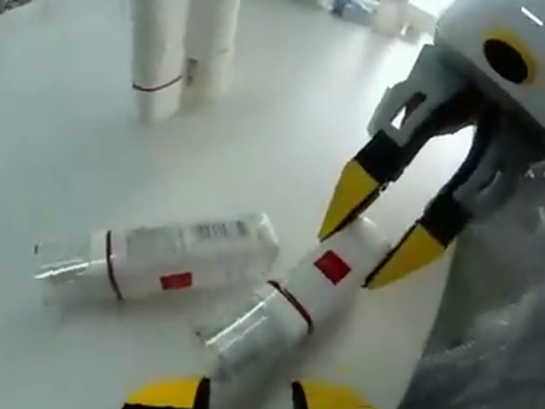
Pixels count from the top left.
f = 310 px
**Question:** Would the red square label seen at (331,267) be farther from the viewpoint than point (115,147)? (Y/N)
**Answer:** N

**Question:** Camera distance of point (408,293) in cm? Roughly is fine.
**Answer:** 19

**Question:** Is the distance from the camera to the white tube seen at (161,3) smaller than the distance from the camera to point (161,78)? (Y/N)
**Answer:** Y

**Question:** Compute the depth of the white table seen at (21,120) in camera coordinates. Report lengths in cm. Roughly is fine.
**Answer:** 21

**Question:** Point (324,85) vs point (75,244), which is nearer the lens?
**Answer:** point (75,244)

